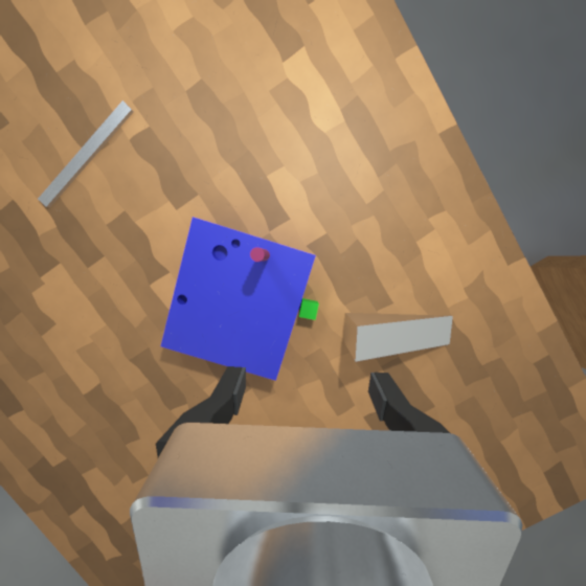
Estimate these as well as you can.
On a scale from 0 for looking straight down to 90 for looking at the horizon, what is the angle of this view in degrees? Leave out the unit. 8
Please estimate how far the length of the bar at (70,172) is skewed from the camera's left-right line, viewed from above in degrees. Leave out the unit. 44
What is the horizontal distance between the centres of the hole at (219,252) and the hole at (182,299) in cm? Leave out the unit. 9.1
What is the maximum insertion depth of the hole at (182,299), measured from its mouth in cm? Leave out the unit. 1.7
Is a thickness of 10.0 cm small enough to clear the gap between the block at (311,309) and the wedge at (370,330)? No.
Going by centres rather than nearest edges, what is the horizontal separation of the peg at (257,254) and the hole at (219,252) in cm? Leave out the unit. 6.5
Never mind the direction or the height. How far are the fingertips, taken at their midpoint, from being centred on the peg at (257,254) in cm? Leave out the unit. 9.2
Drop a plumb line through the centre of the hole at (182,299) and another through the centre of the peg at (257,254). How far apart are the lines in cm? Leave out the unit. 14.0
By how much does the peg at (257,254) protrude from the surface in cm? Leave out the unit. 6.9
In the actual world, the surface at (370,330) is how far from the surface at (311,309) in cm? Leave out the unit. 9.7
